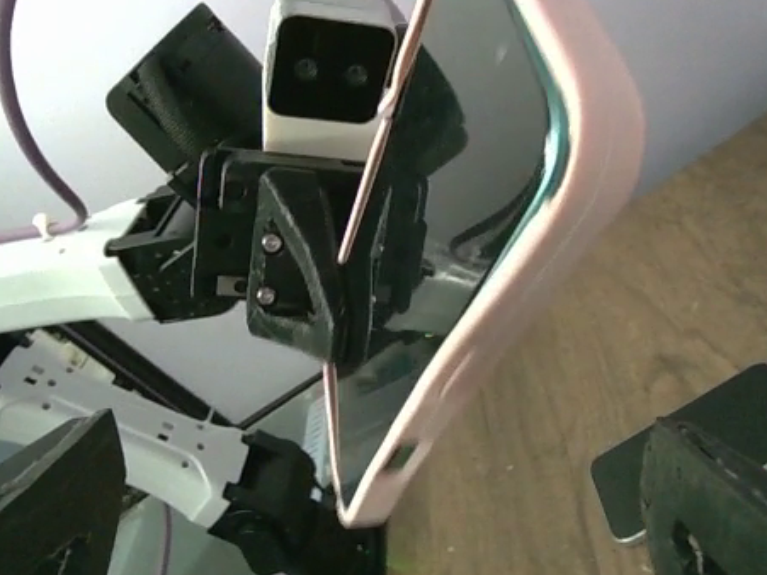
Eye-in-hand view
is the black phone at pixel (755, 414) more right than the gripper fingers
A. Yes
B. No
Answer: A.
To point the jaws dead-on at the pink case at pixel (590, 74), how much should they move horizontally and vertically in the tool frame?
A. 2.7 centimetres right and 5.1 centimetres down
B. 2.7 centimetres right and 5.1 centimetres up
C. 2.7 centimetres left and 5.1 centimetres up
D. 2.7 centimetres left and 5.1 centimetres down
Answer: B.
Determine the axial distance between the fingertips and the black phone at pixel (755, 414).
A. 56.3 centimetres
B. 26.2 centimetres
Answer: B.
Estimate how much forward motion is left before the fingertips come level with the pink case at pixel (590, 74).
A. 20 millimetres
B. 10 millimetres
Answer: A.
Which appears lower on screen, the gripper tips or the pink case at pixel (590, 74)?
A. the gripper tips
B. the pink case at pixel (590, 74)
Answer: A.
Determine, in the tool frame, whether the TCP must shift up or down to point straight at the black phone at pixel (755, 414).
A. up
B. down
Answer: B.
